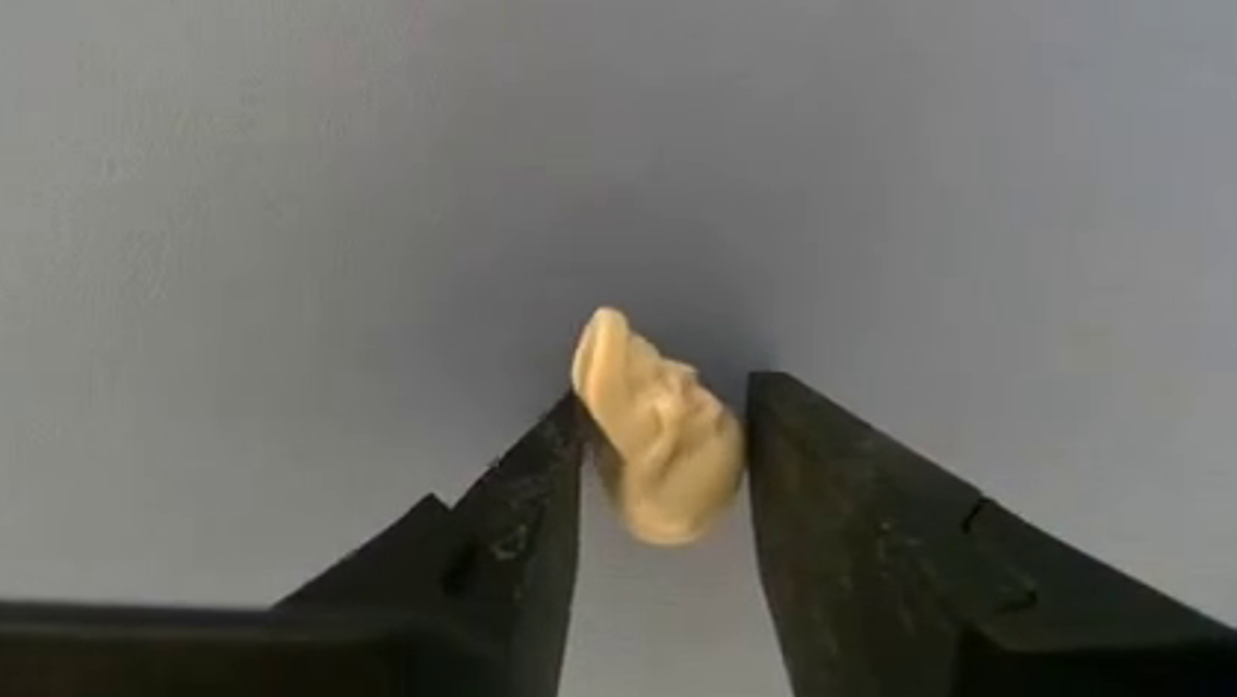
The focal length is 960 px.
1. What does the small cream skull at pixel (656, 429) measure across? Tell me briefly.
1.3 cm
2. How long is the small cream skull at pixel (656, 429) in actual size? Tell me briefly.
Best guess, 2.6 cm.
